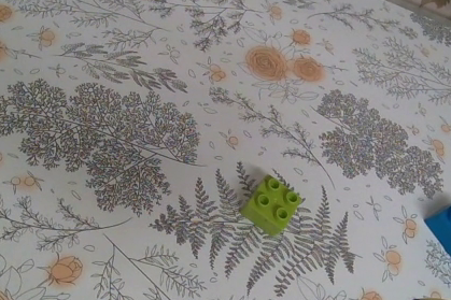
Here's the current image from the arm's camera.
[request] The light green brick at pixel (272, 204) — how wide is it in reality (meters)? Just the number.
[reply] 0.033
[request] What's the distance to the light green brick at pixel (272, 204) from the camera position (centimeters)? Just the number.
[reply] 30.3
